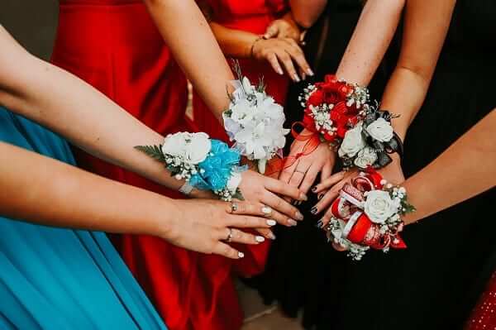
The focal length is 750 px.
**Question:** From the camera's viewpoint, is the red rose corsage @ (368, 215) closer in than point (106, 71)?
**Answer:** yes

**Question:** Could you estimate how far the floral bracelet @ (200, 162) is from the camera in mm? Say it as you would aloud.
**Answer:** one thousand ninety-nine millimetres

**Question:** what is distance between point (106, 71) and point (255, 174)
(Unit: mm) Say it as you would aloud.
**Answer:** three hundred twelve millimetres

